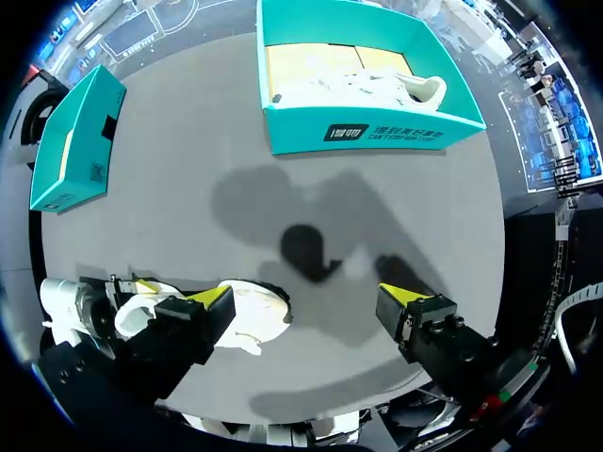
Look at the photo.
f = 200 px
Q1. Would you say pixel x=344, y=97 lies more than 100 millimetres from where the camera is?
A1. yep

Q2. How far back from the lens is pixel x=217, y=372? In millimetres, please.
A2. About 285 millimetres.

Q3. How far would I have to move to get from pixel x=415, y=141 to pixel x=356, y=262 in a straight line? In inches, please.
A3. Estimated: 9.5 inches.

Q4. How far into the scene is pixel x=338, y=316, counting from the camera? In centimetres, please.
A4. The depth is 31.5 centimetres.

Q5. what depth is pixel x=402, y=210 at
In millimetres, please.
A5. The depth is 336 millimetres.

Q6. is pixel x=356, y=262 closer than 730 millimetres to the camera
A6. yep

